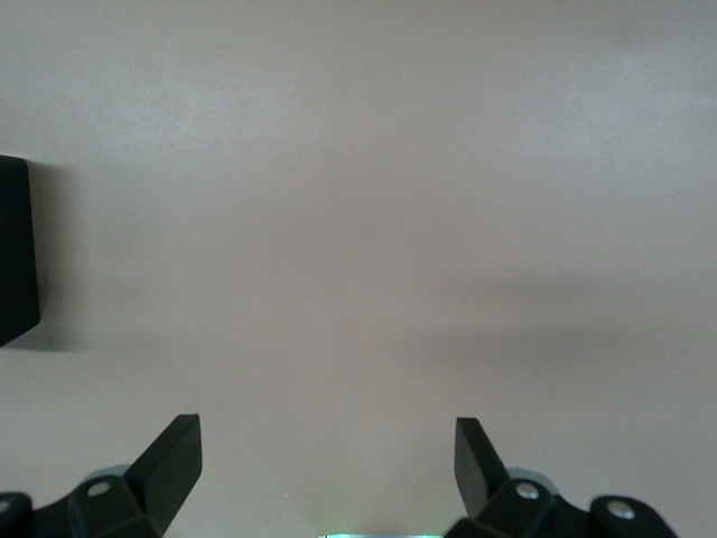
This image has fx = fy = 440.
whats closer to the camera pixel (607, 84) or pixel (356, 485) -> It's pixel (607, 84).
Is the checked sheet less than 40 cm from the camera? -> I can't answer that: there isn't a checked sheet in the photo.
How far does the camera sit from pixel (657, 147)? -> Somewhere near 54.1 cm.
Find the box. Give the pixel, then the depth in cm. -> (12, 253), 50.9 cm
